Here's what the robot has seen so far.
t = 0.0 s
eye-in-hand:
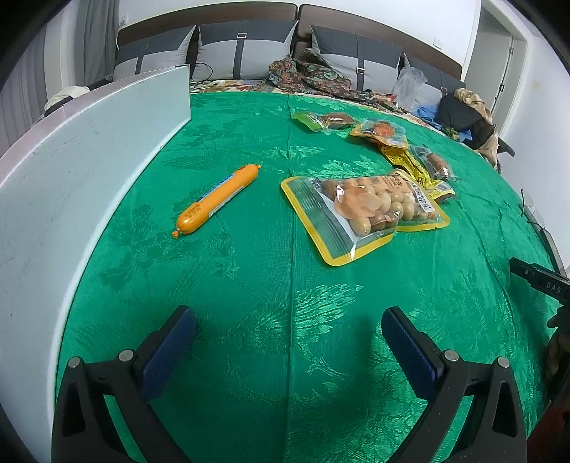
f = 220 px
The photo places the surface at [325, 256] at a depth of 15 centimetres.
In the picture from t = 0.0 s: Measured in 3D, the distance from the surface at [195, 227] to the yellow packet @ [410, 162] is 28 centimetres.
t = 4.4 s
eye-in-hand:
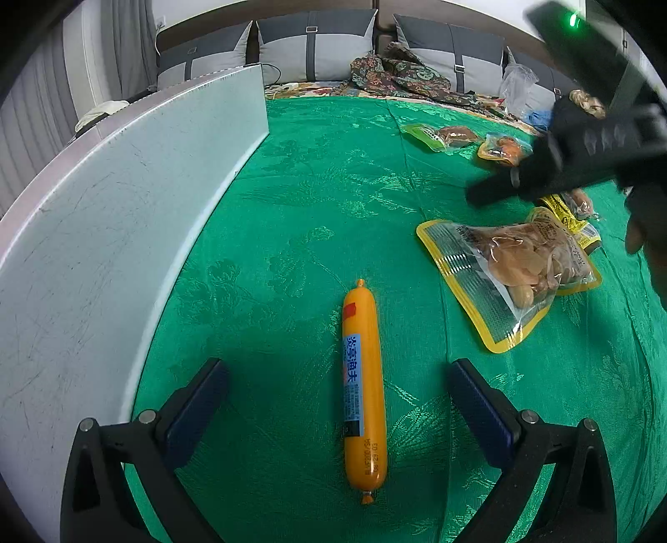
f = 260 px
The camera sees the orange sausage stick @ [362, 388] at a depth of 10 centimetres.
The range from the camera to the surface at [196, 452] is 9 centimetres.
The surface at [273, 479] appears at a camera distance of 8 centimetres.
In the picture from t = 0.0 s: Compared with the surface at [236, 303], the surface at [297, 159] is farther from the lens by 11 centimetres.
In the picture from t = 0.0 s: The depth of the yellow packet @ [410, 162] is 25 centimetres.
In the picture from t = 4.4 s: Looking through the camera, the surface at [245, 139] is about 22 centimetres away.
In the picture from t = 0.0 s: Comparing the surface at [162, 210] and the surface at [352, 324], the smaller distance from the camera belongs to the surface at [352, 324].
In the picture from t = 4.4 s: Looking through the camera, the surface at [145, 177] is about 10 centimetres away.
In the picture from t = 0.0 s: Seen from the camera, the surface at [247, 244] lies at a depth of 15 centimetres.
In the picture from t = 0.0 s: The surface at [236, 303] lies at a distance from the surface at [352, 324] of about 7 centimetres.
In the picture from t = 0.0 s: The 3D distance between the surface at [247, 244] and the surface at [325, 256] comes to 5 centimetres.
